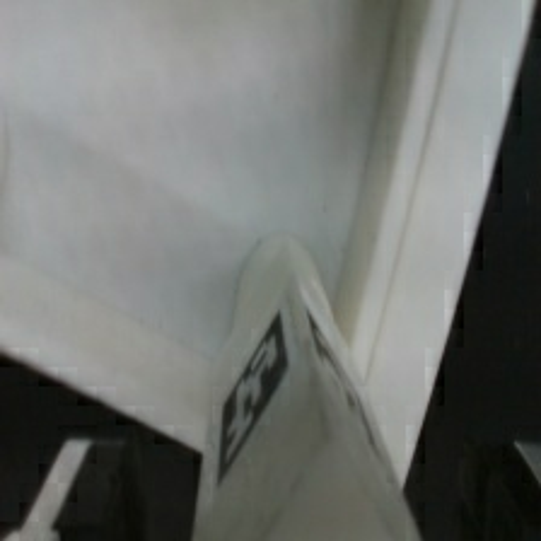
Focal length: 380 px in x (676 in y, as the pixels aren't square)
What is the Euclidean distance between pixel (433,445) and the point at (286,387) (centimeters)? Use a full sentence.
Pixel (433,445) and the point at (286,387) sit about 11.3 cm from each other.
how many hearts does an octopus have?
three hearts
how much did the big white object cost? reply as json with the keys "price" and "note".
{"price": null, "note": "can't tell the price from the photo"}
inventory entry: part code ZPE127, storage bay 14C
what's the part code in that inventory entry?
the part code is ZPE127.
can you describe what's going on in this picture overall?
it's a blurry close-up of a pale, whitish surface with a raised edge, set against a very dark background. a light-colored pointed piece with black and white square markers on it reaches up from the bottom, and it looks like part of the gripper.
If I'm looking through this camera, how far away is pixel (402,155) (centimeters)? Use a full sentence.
The image puts pixel (402,155) at a depth of 11.3 cm.
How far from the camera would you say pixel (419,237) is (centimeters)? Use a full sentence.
From where the picture was taken, pixel (419,237) is about 11.7 cm away.
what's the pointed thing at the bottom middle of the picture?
a pale gripper tip with black-and-white markers
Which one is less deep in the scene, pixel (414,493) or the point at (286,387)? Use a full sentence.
Depth-wise, of pixel (414,493) and the point at (286,387), the nearer is the point at (286,387).
